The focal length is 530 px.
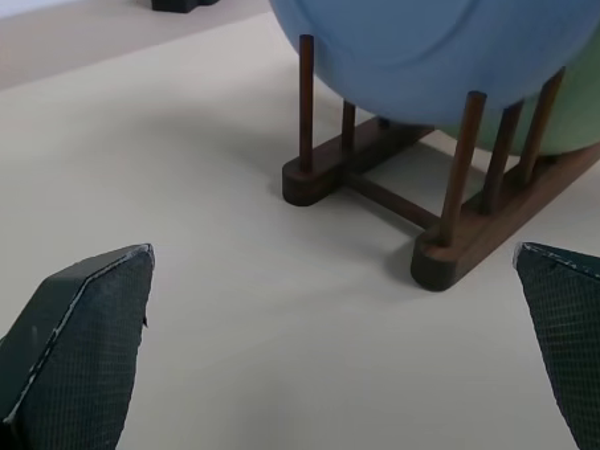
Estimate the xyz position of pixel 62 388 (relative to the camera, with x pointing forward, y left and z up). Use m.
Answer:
(0.064, 0.029, -0.020)

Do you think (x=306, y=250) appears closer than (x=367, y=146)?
Yes

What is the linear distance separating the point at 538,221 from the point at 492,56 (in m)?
0.129

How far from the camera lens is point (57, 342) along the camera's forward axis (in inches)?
2.51

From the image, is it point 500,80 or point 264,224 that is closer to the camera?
point 500,80

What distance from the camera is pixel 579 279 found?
82 mm

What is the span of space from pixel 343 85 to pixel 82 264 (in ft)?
0.660

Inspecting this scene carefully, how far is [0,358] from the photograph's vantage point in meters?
0.062

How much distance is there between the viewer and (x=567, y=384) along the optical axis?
8.7cm

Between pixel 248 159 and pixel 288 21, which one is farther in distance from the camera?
pixel 248 159

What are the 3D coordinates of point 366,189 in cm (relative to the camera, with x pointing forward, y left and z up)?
(29.8, -3.7, 2.0)

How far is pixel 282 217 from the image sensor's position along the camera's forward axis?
29.3 cm

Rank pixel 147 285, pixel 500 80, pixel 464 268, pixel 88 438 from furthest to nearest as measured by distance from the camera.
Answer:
pixel 464 268 > pixel 500 80 > pixel 147 285 > pixel 88 438

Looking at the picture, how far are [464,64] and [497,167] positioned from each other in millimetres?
65

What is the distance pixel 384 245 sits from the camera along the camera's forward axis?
0.276 meters

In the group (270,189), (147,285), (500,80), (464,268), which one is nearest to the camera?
(147,285)

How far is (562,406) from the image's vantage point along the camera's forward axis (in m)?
0.089

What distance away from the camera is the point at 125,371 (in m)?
0.085

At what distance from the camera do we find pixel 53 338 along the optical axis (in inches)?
2.50

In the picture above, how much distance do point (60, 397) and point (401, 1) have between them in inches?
7.88

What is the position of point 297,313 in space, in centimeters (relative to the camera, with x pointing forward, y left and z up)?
(23.6, 0.1, -3.9)

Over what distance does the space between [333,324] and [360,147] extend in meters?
0.130
